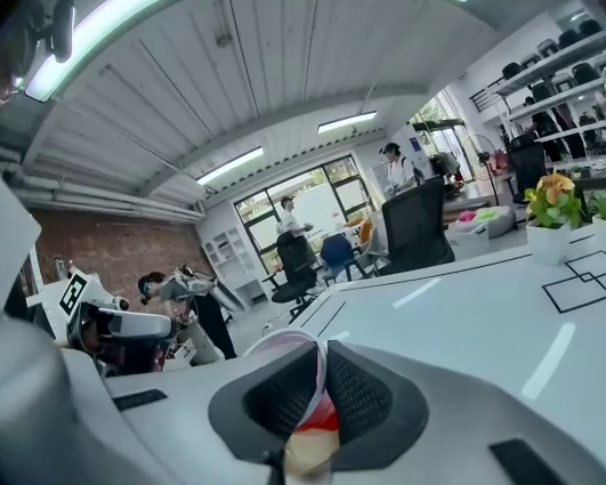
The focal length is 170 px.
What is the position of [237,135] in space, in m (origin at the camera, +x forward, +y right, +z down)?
(2.318, -0.976, -1.587)

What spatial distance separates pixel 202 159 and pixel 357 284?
2883 millimetres

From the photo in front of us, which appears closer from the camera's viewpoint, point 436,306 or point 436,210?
point 436,306

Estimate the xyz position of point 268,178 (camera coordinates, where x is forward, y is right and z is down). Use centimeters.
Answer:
(412.3, -84.4, -156.0)

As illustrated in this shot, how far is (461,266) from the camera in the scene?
0.28 meters

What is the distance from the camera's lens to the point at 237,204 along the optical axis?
417.1cm

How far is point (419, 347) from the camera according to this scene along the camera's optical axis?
7.07 inches

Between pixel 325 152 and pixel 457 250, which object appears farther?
pixel 325 152

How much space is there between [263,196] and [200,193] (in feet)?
4.77

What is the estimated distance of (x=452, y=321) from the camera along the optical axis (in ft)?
0.60

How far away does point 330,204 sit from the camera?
13.753 ft

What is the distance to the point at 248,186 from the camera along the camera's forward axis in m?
4.07

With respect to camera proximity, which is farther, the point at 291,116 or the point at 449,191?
the point at 449,191

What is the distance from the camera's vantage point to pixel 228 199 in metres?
4.07

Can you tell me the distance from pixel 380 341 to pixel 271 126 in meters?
2.90

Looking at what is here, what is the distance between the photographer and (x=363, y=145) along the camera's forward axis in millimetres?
4083

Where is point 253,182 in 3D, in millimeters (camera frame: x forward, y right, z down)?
(4066, -1191, -1463)

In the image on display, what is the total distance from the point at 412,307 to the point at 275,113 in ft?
9.79

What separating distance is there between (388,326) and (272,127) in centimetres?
291.5

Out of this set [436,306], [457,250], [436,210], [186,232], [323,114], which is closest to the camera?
[436,306]

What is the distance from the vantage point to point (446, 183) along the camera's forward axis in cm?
406.8

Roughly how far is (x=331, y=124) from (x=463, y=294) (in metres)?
3.21

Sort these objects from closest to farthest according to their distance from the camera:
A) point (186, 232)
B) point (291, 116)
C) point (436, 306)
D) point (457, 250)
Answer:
point (436, 306) → point (457, 250) → point (291, 116) → point (186, 232)
